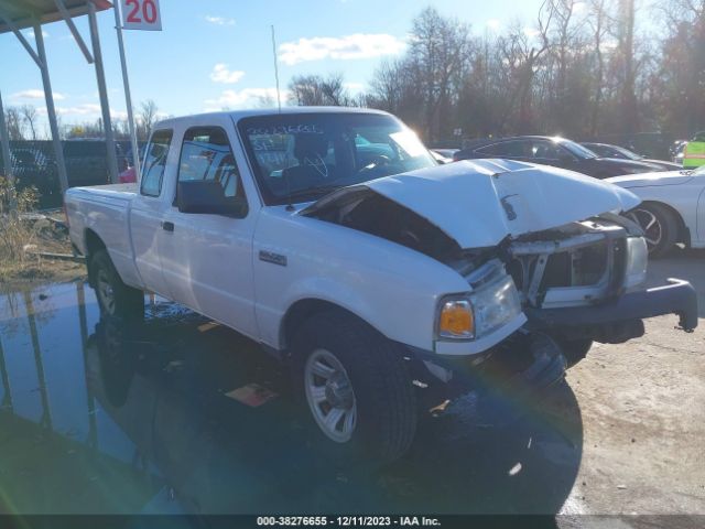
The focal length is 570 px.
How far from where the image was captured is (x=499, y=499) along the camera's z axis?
116 inches

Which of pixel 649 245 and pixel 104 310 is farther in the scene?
pixel 649 245

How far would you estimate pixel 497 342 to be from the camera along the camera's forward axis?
2744mm

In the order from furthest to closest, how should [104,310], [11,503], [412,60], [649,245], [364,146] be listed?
1. [412,60]
2. [649,245]
3. [104,310]
4. [364,146]
5. [11,503]

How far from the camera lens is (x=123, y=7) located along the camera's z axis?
365 inches

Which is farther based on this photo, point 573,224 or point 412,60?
point 412,60

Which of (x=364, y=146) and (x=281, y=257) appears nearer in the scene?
(x=281, y=257)

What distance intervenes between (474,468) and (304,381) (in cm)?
109

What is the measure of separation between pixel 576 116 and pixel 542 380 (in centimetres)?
4893

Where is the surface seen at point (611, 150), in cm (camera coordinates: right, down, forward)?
(874, -384, 1906)

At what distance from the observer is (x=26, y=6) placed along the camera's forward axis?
9.64 metres

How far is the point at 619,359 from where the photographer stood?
456 centimetres

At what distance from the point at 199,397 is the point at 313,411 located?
122cm

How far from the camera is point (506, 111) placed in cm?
4981

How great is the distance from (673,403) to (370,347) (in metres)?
2.33

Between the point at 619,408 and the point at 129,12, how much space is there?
9253mm

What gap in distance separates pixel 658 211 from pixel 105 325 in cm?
690

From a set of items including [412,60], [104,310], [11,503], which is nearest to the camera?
[11,503]

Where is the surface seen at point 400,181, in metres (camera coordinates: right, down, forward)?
(0.27, -0.47, 3.22)

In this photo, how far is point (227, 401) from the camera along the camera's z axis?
4.12m

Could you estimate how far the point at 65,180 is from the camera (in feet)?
34.6

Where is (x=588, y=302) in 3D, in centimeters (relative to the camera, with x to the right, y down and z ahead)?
(133, 21, 318)

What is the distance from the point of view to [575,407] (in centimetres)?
384
